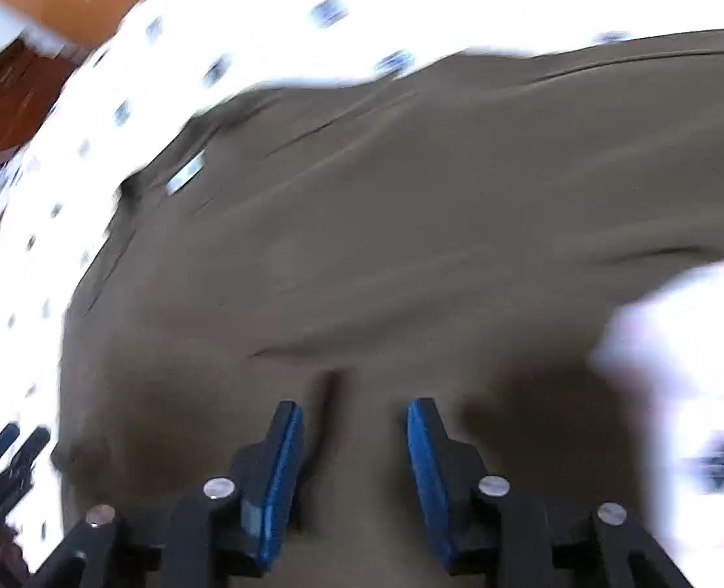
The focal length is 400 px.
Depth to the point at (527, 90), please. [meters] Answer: About 0.215 m
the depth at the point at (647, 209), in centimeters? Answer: About 16.6 cm
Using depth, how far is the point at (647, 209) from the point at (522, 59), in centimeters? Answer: About 14.0 cm
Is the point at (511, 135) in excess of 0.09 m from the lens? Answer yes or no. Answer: Yes
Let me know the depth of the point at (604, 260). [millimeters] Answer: About 172 mm
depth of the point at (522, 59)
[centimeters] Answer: About 23.0 cm
